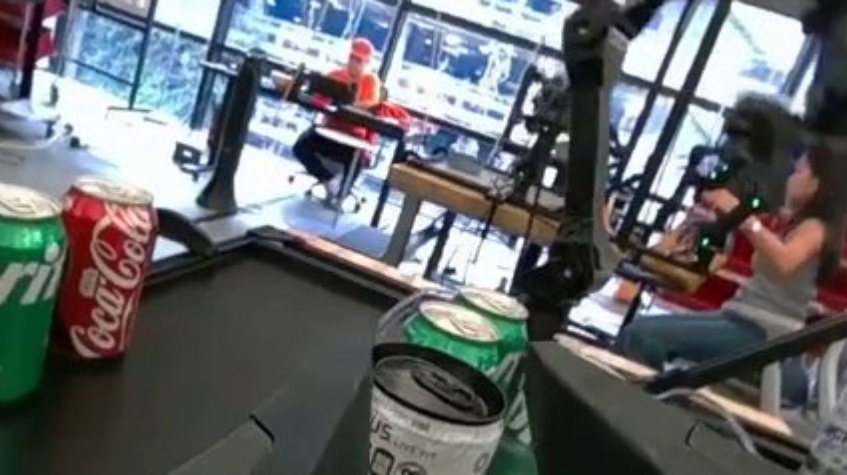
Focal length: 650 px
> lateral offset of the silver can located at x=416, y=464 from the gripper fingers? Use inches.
Left by 0.1 in
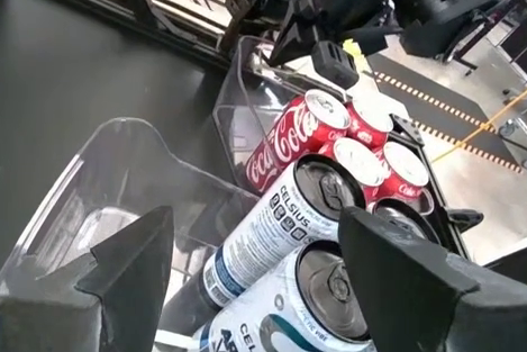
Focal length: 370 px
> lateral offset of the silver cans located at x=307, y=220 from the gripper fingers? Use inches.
Right by 1.6 in
